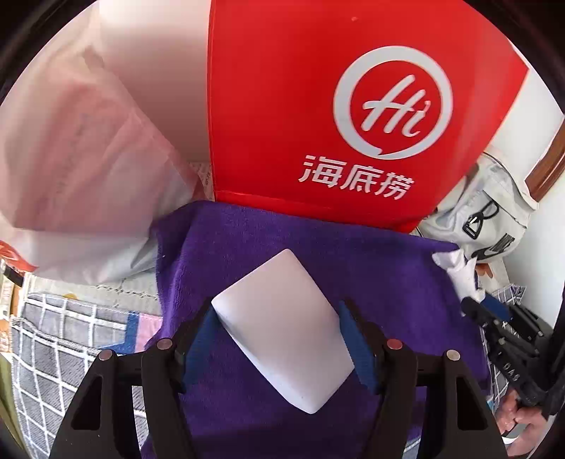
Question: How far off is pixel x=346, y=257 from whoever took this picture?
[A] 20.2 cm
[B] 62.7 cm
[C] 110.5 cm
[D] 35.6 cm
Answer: A

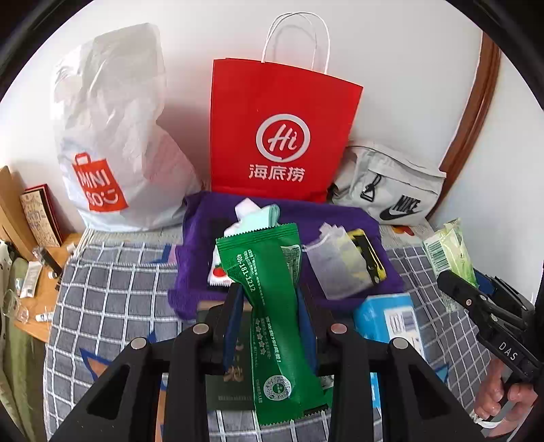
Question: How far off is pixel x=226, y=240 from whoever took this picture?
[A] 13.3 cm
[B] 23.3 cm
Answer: A

